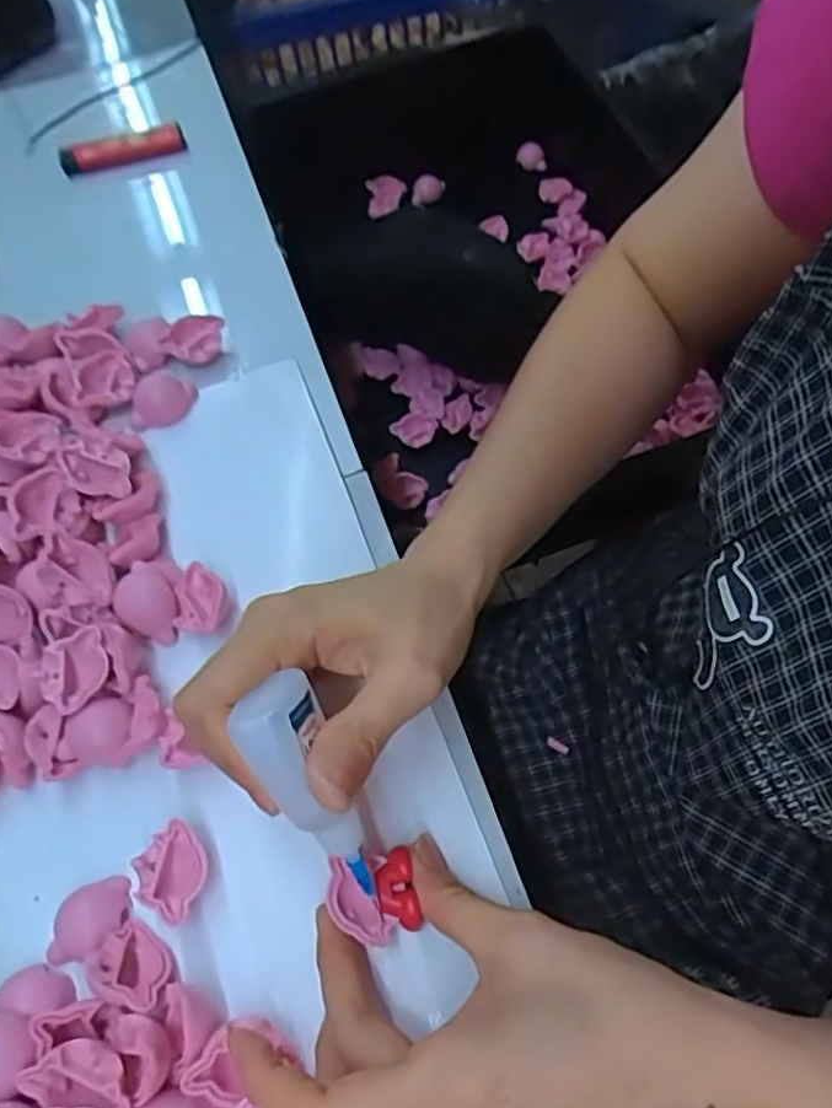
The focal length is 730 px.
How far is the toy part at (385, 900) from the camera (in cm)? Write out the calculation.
Endpoints: (367, 858), (385, 943)
True size ≈ 3.3 cm
Size in pixels = √((385 - 367)² + (943 - 858)²) = 87 px
Depth = focal length · true size / size in pixels = 730 · 3.3 / 87 = 27.7 cm
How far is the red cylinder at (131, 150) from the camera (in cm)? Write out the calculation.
Endpoints: (60, 166), (185, 138)
True size ≈ 8.3 cm
Size in pixels = √((185 - 60)² + (166 - 138)²) = 128 px
Depth = focal length · true size / size in pixels = 730 · 8.3 / 128 = 47.3 cm
